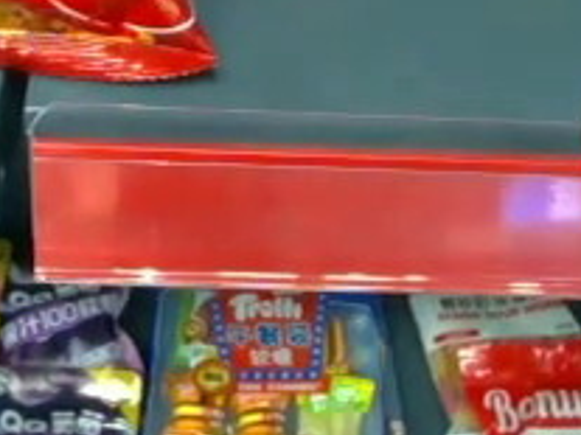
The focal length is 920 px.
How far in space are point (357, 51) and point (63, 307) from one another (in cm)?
41.0

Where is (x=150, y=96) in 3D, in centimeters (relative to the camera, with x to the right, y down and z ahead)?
(-3.7, -3.2, 23.8)

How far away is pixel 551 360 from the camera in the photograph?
633 mm

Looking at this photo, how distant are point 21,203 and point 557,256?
5.67 inches

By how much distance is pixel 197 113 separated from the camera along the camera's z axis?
0.238m

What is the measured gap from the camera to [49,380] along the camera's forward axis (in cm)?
60.2

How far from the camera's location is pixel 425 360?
65.8 centimetres

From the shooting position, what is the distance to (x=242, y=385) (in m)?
0.615

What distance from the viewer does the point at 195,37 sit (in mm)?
245

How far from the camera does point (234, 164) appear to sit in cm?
23.5

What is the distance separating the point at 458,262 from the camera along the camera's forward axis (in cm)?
25.8

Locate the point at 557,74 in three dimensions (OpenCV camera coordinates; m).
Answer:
(0.078, -0.043, 0.284)

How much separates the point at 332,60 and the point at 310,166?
49 millimetres

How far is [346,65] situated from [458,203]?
2.12 inches

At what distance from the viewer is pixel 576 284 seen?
10.40 inches

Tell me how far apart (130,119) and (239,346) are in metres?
0.410

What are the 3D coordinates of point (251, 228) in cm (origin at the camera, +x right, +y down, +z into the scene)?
(-1.1, 0.3, 24.5)
